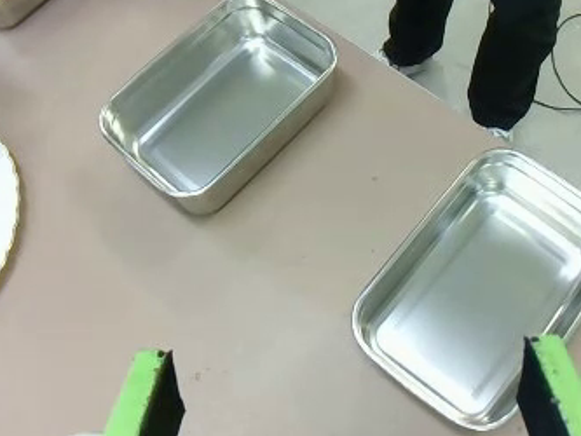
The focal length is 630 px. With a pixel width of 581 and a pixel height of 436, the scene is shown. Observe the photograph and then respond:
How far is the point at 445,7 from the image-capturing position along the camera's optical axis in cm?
134.0

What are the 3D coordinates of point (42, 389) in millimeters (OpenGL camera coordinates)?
(-201, -141, -474)

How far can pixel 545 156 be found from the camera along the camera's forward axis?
1489mm

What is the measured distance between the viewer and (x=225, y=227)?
512mm

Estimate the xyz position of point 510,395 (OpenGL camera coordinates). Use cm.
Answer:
(15.7, -12.9, -42.4)

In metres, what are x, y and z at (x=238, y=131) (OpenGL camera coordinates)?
(-0.046, 0.075, -0.543)

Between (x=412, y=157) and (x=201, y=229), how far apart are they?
184mm

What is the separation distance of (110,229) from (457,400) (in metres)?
0.313

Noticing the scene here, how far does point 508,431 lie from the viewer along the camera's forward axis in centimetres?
41.9

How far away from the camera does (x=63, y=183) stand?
0.548 metres

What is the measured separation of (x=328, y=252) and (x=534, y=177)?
6.63 inches

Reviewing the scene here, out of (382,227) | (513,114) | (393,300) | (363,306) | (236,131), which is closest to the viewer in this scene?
(363,306)

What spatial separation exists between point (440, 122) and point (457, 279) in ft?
0.459

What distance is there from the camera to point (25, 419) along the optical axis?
0.465m

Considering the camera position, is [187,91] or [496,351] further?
[187,91]

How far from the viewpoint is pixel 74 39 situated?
24.30 inches

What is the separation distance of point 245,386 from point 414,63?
49.37 inches

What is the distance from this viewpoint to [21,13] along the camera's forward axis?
62.5 centimetres

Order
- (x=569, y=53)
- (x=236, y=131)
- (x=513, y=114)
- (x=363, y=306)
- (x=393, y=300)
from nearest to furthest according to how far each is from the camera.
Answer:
(x=363, y=306)
(x=393, y=300)
(x=236, y=131)
(x=513, y=114)
(x=569, y=53)

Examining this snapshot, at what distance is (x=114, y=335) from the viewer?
48.6 centimetres

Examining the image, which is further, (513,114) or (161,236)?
(513,114)

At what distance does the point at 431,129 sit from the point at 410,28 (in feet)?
3.200

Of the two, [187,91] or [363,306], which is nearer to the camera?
[363,306]
